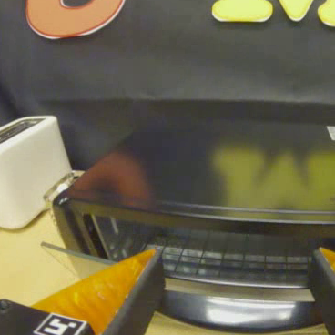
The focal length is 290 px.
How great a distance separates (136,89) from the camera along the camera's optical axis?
0.596 meters

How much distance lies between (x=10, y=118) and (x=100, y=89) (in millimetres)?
303

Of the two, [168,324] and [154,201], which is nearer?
[154,201]

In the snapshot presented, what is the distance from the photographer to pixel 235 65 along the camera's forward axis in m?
0.528

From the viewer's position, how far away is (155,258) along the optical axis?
0.490 feet

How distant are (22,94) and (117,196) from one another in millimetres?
599

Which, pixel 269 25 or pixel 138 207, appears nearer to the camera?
pixel 138 207

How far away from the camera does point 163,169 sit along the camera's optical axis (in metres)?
0.266

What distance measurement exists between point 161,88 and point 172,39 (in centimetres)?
11.8

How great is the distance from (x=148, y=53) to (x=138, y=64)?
3.2 cm

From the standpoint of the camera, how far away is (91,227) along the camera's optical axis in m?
0.249

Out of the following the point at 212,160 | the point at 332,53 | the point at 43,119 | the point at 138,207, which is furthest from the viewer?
the point at 43,119

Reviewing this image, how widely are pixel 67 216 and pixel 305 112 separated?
48.1 centimetres

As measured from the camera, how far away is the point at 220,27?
1.655 ft

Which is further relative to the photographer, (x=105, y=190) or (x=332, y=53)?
(x=332, y=53)

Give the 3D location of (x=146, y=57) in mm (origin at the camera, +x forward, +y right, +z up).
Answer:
(565, -54, 253)

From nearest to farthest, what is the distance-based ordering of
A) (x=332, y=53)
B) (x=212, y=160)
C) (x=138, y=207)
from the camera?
1. (x=138, y=207)
2. (x=212, y=160)
3. (x=332, y=53)

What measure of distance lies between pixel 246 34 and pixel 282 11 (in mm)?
94

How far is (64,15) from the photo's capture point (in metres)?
0.557

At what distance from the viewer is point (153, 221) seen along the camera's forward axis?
20.9 cm

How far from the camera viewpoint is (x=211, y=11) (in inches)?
19.53

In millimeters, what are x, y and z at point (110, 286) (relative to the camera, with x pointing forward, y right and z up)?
(119, -28, -60)

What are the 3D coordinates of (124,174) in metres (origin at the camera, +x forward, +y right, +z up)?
(0.264, -0.040, -0.007)
